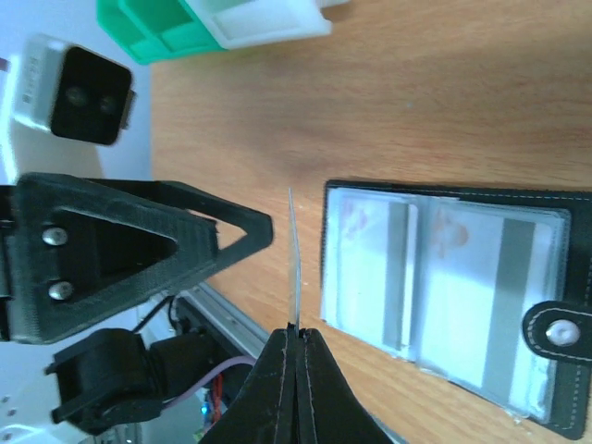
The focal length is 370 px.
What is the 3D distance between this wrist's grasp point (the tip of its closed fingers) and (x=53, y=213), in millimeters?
105

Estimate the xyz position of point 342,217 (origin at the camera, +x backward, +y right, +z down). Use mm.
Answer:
(-234, 32, -1)

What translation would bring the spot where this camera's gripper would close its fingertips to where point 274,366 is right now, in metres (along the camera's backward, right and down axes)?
(0.024, -0.004, -0.005)

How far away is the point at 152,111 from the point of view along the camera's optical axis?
1.765 ft

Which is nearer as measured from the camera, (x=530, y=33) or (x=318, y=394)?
(x=318, y=394)

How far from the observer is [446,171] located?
18.8cm

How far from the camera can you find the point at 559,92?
14.7 cm

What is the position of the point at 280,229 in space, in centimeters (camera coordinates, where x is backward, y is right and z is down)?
(-30.8, -1.1, 0.9)

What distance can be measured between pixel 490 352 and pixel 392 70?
0.158 metres

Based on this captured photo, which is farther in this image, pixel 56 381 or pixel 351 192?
pixel 56 381

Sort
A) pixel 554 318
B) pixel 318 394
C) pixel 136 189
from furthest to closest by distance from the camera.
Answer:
pixel 136 189 > pixel 554 318 > pixel 318 394

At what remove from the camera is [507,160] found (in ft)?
0.540

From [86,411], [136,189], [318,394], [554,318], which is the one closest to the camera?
[318,394]

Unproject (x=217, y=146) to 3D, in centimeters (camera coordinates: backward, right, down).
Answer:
(-38.5, -8.0, -7.7)

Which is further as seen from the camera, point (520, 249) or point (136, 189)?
point (136, 189)

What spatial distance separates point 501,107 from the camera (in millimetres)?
165

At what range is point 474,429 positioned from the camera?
0.188 m

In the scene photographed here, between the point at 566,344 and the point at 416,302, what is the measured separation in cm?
7.2

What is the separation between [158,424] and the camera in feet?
2.044

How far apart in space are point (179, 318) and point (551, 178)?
450 millimetres

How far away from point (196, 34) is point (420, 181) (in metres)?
0.232

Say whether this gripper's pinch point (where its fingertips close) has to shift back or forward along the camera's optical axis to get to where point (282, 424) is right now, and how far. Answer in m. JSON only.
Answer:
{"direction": "back", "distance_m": 0.040}

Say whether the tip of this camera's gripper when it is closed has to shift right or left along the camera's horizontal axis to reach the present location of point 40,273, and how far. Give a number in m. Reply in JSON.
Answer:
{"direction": "left", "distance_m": 0.095}

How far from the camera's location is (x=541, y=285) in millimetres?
151

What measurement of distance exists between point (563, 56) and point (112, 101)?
0.671 ft

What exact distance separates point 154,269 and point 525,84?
0.564ft

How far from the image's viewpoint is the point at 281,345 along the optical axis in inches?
3.21
